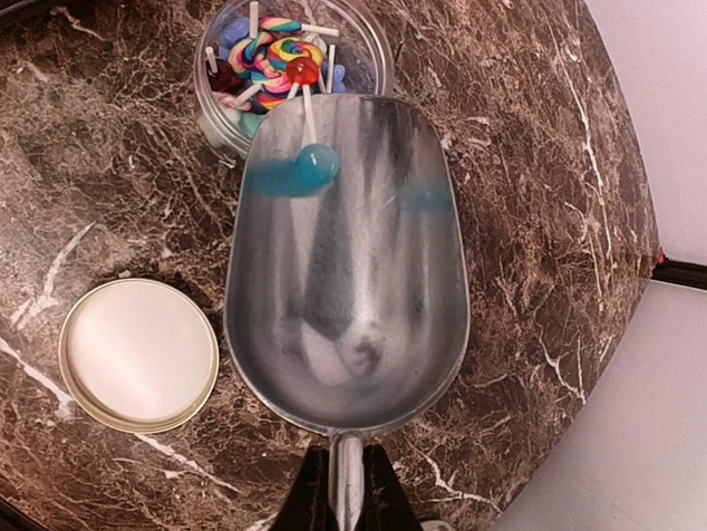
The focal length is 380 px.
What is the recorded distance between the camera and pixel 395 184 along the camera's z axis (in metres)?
0.118

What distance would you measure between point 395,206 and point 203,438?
0.579ft

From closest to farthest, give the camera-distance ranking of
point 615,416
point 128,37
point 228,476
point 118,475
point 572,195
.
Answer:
point 128,37 < point 118,475 < point 228,476 < point 572,195 < point 615,416

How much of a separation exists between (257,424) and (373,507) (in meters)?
0.170

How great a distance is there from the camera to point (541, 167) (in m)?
0.300

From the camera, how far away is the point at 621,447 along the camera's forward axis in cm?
37.9

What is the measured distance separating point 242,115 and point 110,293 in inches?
4.24

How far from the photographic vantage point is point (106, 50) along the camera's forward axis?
0.145m

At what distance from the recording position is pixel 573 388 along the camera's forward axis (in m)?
0.387

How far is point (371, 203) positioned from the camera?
11.7 centimetres

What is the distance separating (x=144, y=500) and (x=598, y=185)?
0.492 m

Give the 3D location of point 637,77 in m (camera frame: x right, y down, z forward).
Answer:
(0.366, -0.241, 0.357)

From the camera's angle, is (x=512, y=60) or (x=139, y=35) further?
(x=512, y=60)

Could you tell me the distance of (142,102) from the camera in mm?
159

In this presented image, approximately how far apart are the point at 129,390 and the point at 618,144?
531 mm

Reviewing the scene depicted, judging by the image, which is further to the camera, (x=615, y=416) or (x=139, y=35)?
(x=615, y=416)

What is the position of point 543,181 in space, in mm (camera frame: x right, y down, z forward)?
(168, -74, 303)

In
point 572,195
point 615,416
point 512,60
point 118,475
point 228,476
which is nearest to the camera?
point 118,475

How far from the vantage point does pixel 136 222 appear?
0.168 metres

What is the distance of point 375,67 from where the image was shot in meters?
0.210

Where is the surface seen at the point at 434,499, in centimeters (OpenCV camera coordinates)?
(7.5, 21.3, 30.0)

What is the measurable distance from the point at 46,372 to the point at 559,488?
533 millimetres
